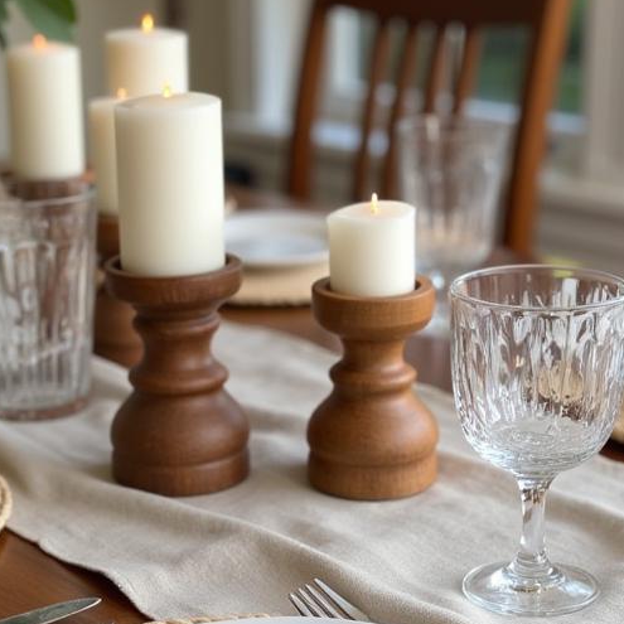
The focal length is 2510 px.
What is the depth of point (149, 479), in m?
1.593
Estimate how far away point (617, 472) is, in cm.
160.4
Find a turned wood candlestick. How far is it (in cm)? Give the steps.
Location: (177, 387)
Opposite edges: (174, 279), (182, 496)
Size in pixels = √((182 − 174)² + (496 − 279)²) = 217 px
Actual size ≈ 13.7 cm
Depth = focal length × actual size ÷ size in pixels = 2510 × 13.7 ÷ 217 = 158.5 cm
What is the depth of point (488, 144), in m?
1.937
